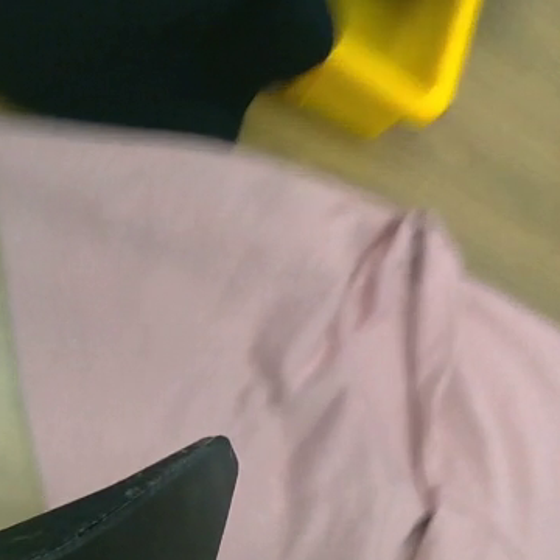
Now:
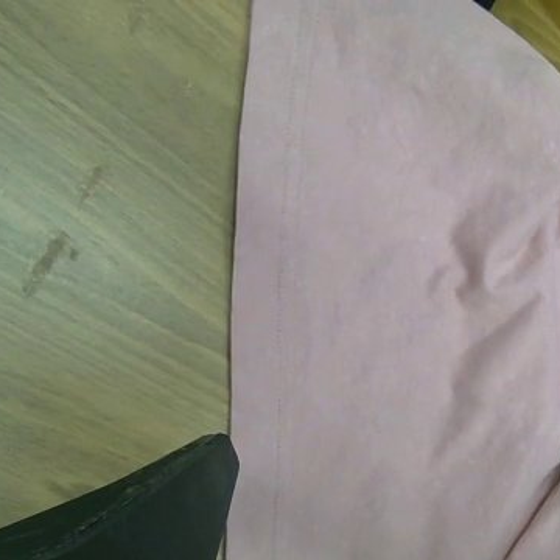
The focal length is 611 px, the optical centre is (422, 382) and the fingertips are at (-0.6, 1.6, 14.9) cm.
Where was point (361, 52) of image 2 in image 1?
[113, 228]
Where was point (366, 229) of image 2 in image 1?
[160, 375]
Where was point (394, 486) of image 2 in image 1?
out of view
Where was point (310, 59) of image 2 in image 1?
[65, 250]
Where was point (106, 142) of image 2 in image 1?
out of view
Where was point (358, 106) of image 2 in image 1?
[122, 275]
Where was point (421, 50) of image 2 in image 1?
[170, 210]
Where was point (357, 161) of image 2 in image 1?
[134, 321]
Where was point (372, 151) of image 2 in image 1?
[147, 309]
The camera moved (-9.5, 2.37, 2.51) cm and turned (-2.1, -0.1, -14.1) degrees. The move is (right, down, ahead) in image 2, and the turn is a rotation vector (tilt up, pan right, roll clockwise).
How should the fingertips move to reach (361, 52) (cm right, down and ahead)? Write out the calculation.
In image 1: (113, 228)
Lens distortion: small
With the camera's turn undone = (113, 228) rotated by (2.1, 0.1, 14.1) degrees = (161, 133)
Parallax in x = 161 - 361 = -200 px
Pixels from centre = 161 - 422 = -261 px
Depth = (focal length * move right - pixels from centre * move ahead) / parallax = (611 * (-9.5) - (-261) * 2.51) / (-200) = (-5804.5 - (-655.11)) / (-200) = -5149.39 / (-200) = 25.7 cm
Right of the camera = (x - centre x) * depth / focal length = (361 - 422) * 25.7 / 611 = -2.6 cm
Down from the camera = (y - centre y) * depth / focal length = (52 - 382) * 25.7 / 611 = -13.9 cm
Offset = (right, down, depth) - fingertips = (-2.6, -13.9, 25.7) - (-0.6, 1.6, 14.9) = (-2.0, -15.5, 10.8) cm
Between the fingers? no
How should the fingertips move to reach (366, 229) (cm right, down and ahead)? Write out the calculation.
In image 1: (160, 375)
Lens distortion: small
With the camera's turn undone = (160, 375) rotated by (2.1, 0.1, 14.1) degrees = (173, 289)
Parallax in x = 173 - 366 = -193 px
Pixels from centre = 173 - 422 = -249 px
Depth = (focal length * move right - pixels from centre * move ahead) / parallax = (611 * (-9.5) - (-249) * 2.51) / (-193) = (-5804.5 - (-624.99)) / (-193) = -5179.51 / (-193) = 26.8 cm
Right of the camera = (x - centre x) * depth / focal length = (366 - 422) * 26.8 / 611 = -2.5 cm
Down from the camera = (y - centre y) * depth / focal length = (229 - 382) * 26.8 / 611 = -6.7 cm
Offset = (right, down, depth) - fingertips = (-2.5, -6.7, 26.8) - (-0.6, 1.6, 14.9) = (-1.9, -8.3, 11.9) cm
Between the fingers? no
